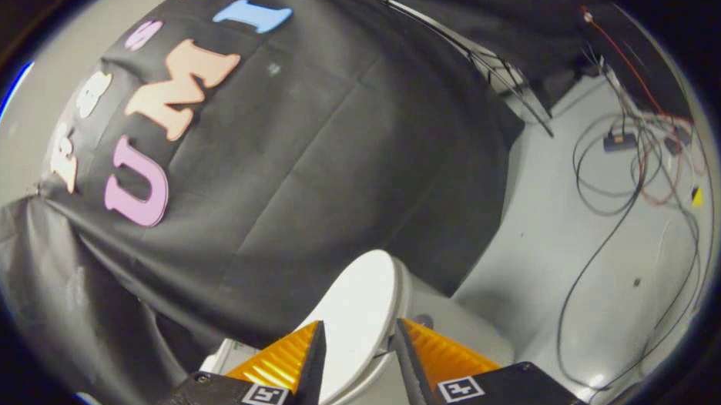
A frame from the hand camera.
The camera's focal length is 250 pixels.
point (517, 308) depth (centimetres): 41
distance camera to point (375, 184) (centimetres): 61
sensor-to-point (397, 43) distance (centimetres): 58
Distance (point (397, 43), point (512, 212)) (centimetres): 67
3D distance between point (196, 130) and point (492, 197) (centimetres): 90
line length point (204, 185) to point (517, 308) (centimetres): 87
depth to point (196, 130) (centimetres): 58
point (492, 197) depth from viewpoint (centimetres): 67
